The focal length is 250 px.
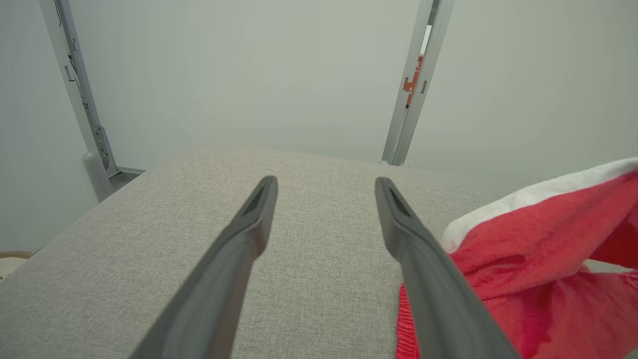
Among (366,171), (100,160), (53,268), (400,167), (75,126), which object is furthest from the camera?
(100,160)

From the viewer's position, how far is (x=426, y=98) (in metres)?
0.69

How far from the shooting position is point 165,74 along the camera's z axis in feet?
2.35

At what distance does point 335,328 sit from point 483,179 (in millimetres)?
423

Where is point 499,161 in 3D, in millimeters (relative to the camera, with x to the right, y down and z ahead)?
(571, -30, 757)

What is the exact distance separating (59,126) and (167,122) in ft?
0.92

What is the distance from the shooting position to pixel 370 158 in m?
0.79

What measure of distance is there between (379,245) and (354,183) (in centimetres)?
13.1

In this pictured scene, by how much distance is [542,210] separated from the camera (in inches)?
7.32

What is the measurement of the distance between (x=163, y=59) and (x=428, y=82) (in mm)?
762

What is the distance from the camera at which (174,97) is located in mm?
750

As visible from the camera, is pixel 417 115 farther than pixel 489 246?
Yes

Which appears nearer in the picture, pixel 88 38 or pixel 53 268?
pixel 53 268

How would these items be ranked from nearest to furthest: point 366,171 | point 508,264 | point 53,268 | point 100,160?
point 508,264 → point 53,268 → point 366,171 → point 100,160

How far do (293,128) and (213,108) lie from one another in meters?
0.26

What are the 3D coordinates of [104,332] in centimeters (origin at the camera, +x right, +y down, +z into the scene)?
(-16.6, 12.6, 17.8)

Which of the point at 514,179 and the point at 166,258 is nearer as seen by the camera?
the point at 166,258

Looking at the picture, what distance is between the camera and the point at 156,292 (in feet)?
0.69

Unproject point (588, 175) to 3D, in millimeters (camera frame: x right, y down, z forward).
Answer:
(215, 3, 183)

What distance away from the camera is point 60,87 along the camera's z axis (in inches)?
20.65

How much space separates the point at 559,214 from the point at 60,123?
88.3 centimetres

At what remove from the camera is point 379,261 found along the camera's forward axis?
25.7 cm

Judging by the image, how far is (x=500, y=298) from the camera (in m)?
0.18
